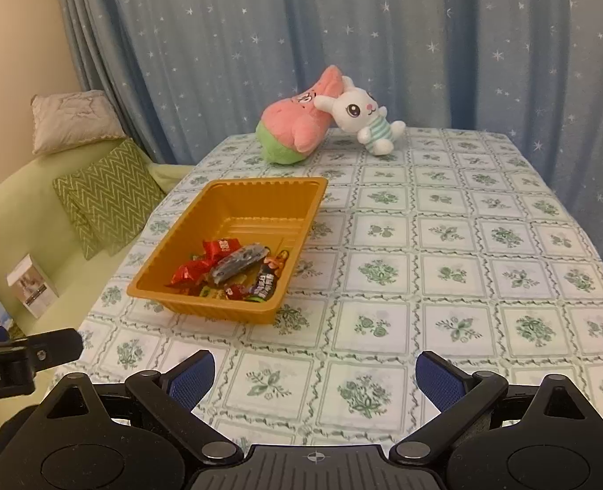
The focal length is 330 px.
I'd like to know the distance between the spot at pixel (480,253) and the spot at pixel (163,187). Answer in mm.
1291 mm
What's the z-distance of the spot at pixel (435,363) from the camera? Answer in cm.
10.7 cm
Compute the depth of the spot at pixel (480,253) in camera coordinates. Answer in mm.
421 mm
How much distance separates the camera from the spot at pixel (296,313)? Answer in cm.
39.4 cm
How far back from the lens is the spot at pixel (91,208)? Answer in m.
1.114 m
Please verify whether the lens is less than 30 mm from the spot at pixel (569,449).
no
